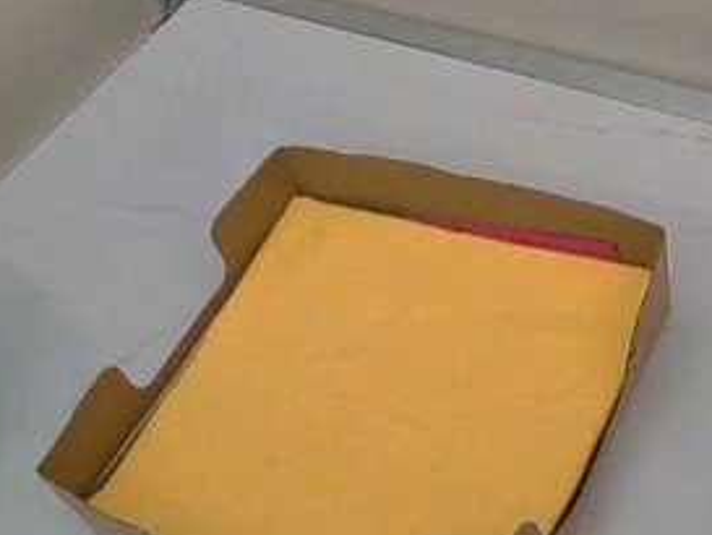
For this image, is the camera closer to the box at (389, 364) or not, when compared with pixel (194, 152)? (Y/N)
Y.

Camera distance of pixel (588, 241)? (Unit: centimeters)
46.2 centimeters.

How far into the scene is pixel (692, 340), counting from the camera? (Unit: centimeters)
45.6 centimeters.

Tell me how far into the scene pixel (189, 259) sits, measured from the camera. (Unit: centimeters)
57.9 centimeters.

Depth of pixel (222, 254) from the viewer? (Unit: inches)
20.4 inches.

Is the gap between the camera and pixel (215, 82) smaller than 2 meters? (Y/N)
Y.

